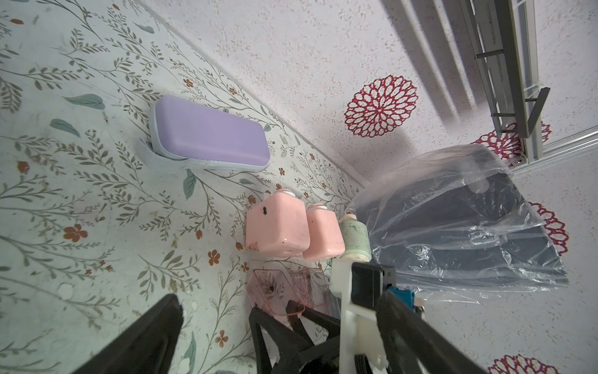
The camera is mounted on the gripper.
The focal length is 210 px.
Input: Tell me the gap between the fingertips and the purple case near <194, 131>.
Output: 8.2 inches
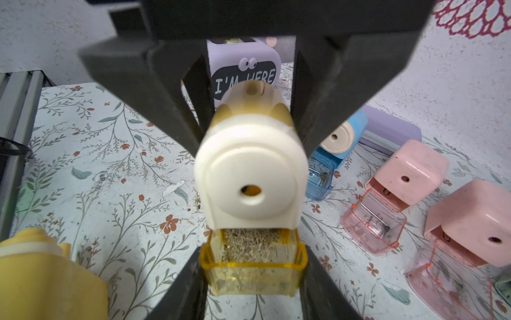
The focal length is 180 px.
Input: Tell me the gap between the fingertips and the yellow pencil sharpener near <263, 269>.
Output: 0.6 inches
